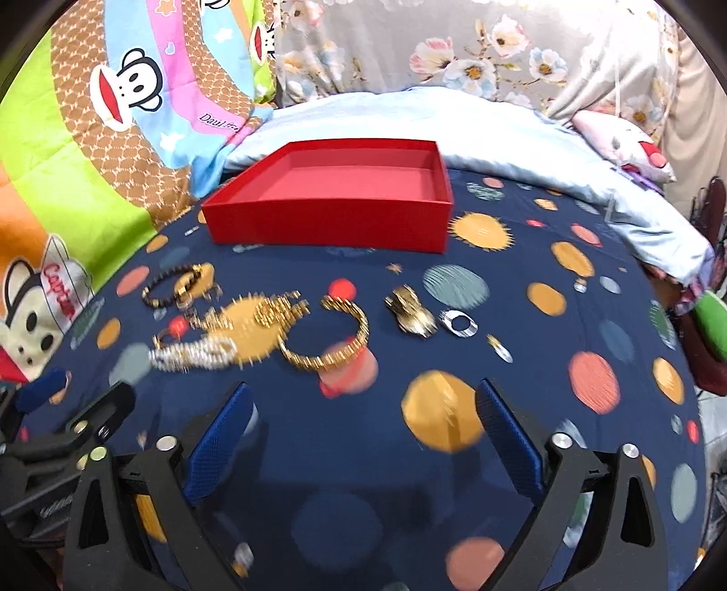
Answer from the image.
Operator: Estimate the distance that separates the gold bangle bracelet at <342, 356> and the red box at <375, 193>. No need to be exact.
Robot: 9 in
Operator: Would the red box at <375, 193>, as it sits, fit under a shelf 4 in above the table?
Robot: yes
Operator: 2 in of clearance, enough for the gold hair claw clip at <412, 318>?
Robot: yes
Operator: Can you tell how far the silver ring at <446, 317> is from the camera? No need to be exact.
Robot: 7 in
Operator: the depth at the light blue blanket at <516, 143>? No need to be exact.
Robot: 19 in
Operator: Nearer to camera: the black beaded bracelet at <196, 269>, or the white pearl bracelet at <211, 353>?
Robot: the white pearl bracelet
